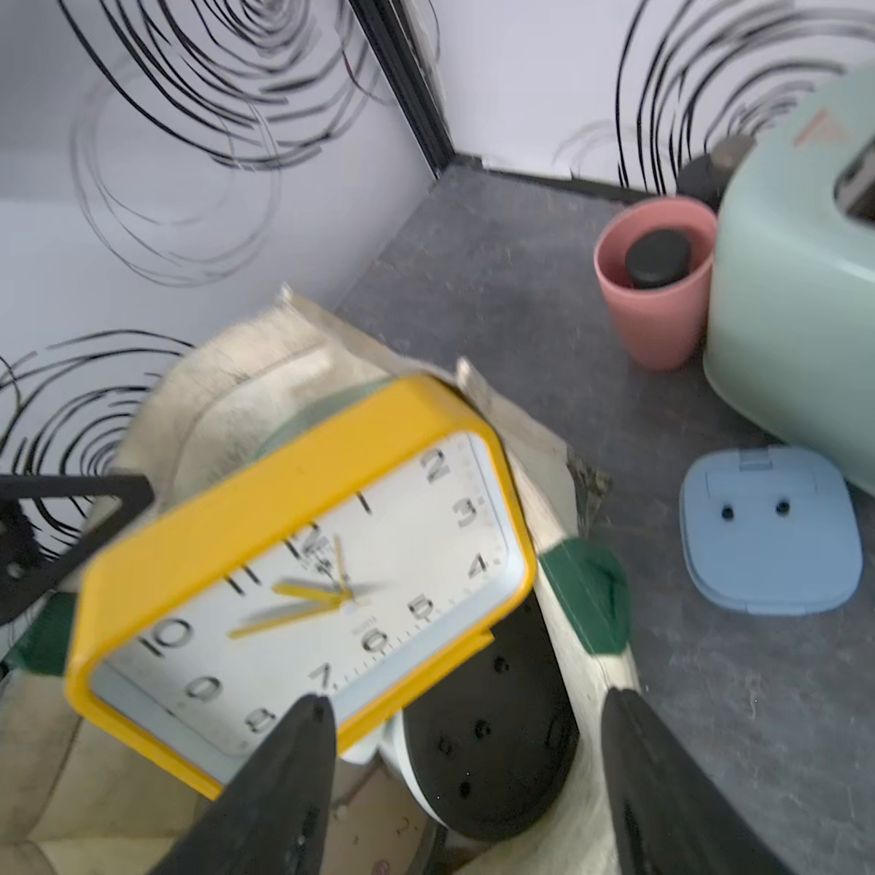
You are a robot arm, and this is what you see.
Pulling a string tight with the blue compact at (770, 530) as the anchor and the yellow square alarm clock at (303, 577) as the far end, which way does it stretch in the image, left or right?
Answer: Left.
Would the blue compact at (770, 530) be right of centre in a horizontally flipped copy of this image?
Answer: No.
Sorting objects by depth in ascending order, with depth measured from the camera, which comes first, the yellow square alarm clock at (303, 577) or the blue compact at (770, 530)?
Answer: The yellow square alarm clock.
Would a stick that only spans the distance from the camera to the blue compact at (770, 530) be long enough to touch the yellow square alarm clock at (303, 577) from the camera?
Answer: Yes.
